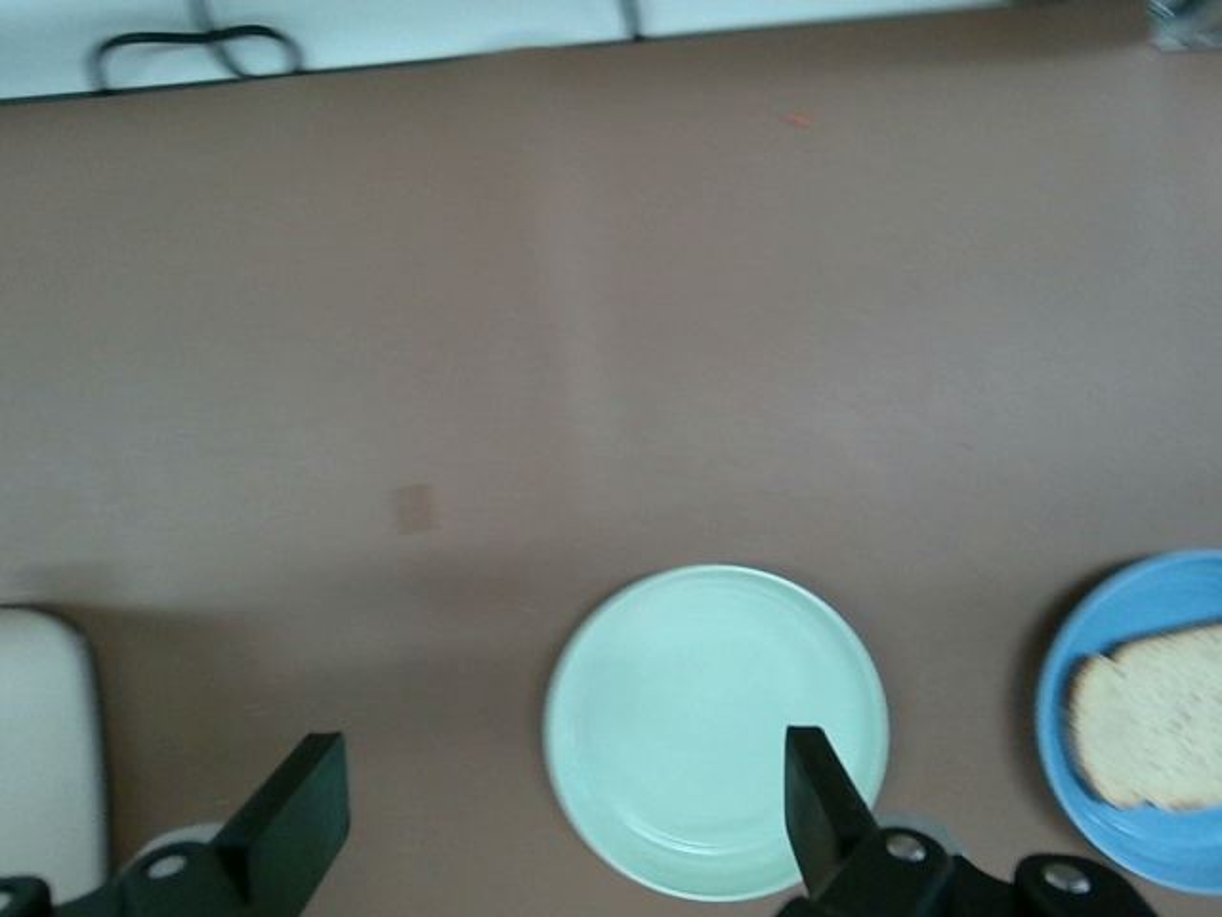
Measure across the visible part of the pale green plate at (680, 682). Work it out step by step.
Actual size ≈ 20.2 cm
Edges: (594, 850), (830, 608)
Size in pixels = sqrt((830 - 594)^2 + (850 - 608)^2) = 338 px
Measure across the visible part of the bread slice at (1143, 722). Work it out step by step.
Actual size ≈ 9.6 cm
Edges: (1143, 639), (1143, 803)
Size in pixels = 803 - 639 = 164 px
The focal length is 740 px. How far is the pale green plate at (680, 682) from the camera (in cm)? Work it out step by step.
Depth = focal length * actual size / size in pixels = 740 * 20.2 / 338 = 44.2 cm
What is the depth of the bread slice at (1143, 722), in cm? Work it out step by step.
Depth = focal length * actual size / size in pixels = 740 * 9.6 / 164 = 43.3 cm
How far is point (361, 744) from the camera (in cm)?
46.7
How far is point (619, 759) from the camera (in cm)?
45.3
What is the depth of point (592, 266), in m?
0.47
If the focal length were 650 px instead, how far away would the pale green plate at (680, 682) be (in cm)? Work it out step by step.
Depth = focal length * actual size / size in pixels = 650 * 20.2 / 338 = 38.8 cm
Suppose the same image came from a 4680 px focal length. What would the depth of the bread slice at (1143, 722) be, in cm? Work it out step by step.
Depth = focal length * actual size / size in pixels = 4680 * 9.6 / 164 = 274.0 cm
